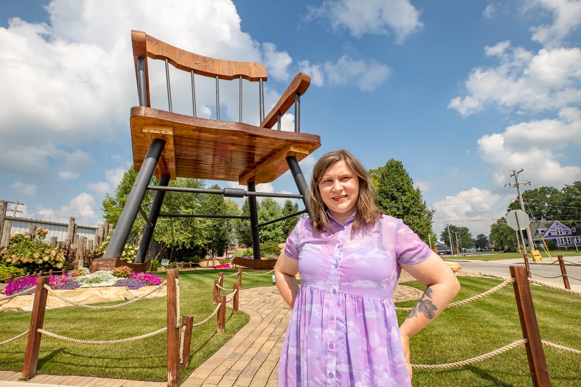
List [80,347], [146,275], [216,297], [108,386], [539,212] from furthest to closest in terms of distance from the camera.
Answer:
[539,212] → [146,275] → [216,297] → [80,347] → [108,386]

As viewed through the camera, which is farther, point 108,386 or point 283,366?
point 108,386

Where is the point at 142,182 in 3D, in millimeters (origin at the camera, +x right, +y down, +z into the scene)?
(-3119, -227, 6059)

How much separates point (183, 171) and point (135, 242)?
24.1 metres

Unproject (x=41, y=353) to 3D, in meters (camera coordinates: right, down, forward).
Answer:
(-3.23, 2.08, 3.75)

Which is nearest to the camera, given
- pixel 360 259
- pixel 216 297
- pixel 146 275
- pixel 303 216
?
pixel 360 259

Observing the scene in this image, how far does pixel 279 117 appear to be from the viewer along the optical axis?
7707 mm

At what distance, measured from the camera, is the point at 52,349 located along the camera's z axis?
3887 mm

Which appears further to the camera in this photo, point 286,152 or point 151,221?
point 151,221

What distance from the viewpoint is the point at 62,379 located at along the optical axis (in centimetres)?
312

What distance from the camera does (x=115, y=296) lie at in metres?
6.45

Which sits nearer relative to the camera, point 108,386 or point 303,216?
point 108,386

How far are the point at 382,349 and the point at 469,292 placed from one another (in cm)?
764

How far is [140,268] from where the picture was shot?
28.0ft

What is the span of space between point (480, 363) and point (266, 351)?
8.59 feet

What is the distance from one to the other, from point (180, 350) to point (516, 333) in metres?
4.64

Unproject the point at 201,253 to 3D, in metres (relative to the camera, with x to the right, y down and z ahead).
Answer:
(-10.54, 7.16, 34.28)

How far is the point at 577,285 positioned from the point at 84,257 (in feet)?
77.0

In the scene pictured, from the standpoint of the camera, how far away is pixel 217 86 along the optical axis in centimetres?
759

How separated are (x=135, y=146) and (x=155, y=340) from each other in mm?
4613

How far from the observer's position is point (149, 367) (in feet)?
11.0

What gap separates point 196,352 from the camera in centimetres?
386

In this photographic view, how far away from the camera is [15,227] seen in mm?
21125
